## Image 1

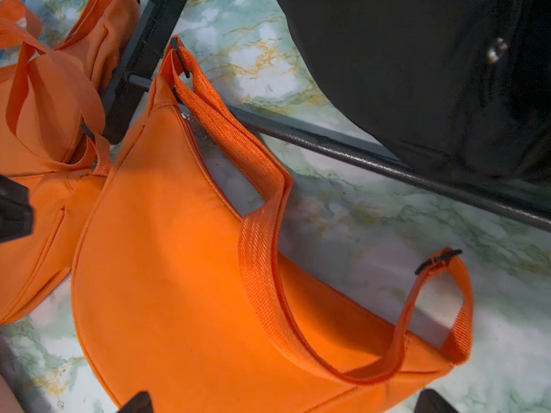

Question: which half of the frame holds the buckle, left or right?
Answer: right

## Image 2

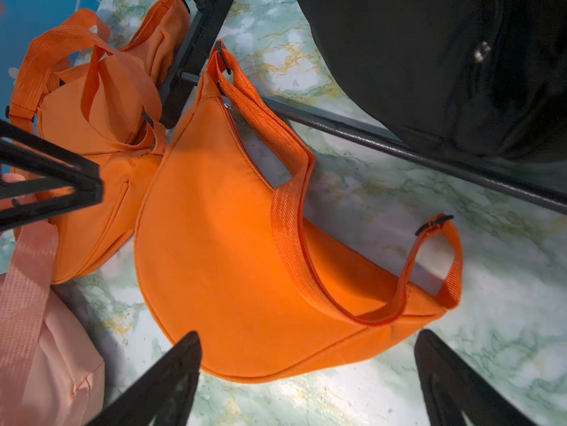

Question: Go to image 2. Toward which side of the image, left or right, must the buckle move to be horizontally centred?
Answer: left

